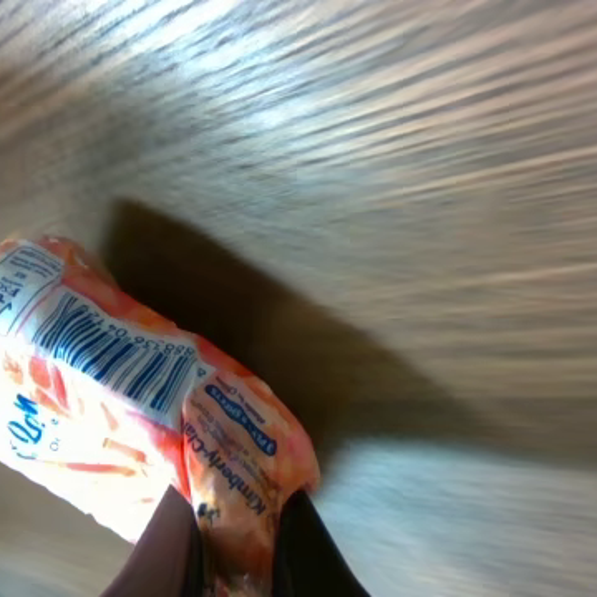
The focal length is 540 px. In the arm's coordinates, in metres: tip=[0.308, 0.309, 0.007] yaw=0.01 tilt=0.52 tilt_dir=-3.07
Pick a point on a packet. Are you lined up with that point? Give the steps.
Packet: at (111, 398)
Where the gripper would land: (283, 434)
Gap right in the picture ≈ -0.017 m
Gap up in the picture ≈ 0.020 m
Picture right, in the arm's axes = (cos(yaw), sin(yaw)) = (cos(0.01), sin(0.01)) = (1.000, 0.010)
Picture up, in the arm's axes = (-sin(yaw), cos(yaw)) = (-0.010, 1.000)
Move = gap right × picture right + gap up × picture up = -0.017 × (1.000, 0.010) + 0.020 × (-0.010, 1.000) = (-0.017, 0.020) m
New position = tip + move = (0.308, 0.309) + (-0.017, 0.020) = (0.291, 0.329) m
Length of the move = √((-0.017)² + 0.020²) = 0.026 m
Lined up (within 0.02 m)? 0.026 ≥ 0.02, so no
